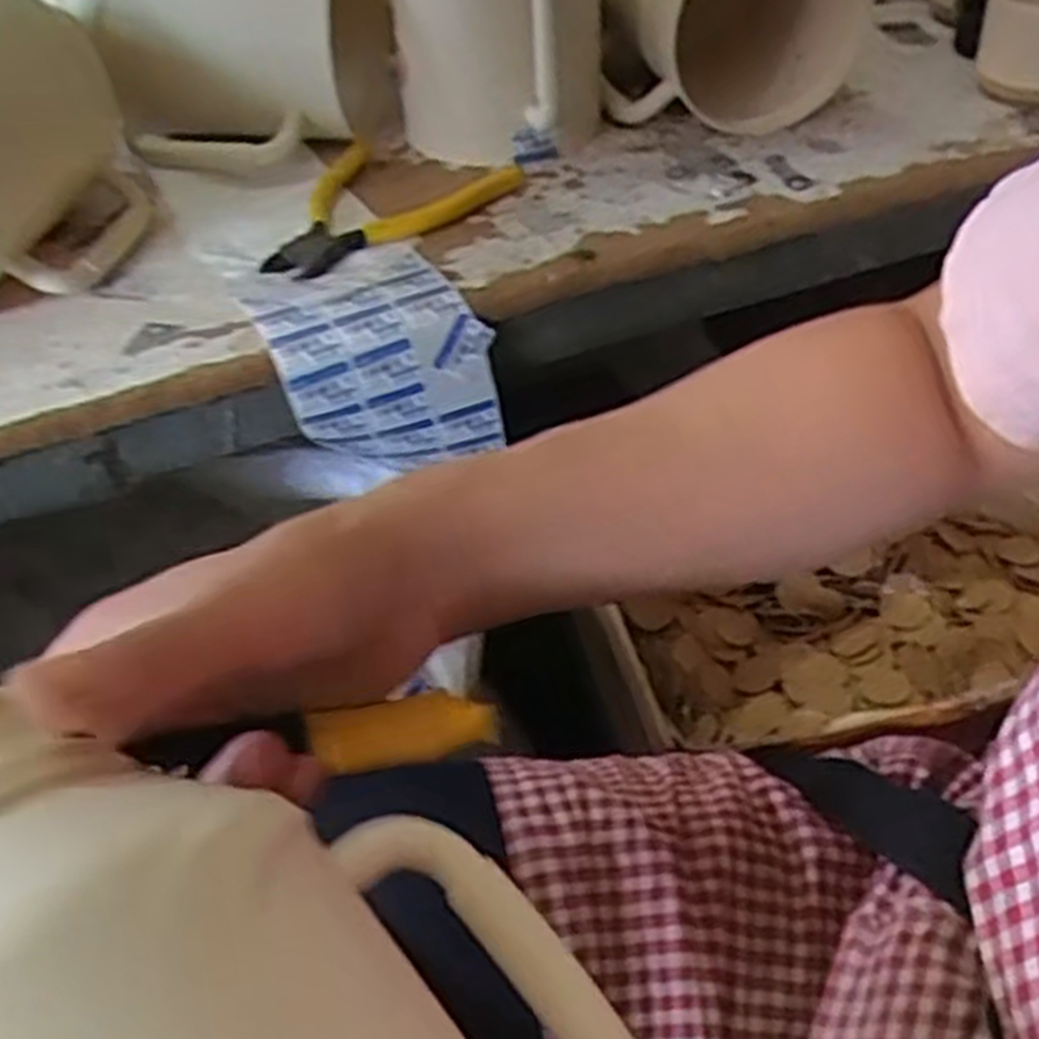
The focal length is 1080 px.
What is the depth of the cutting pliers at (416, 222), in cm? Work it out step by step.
Edge pixels: (257, 269), (519, 167)
True span across the line of sight ~ 16.7 cm
Apparent span = sqrt((519 - 257)**2 + (269 - 167)**2) = 281 px
Distance from the camera = focal length * true span / apparent span = 1080 * 16.7 / 281 = 64.2 cm
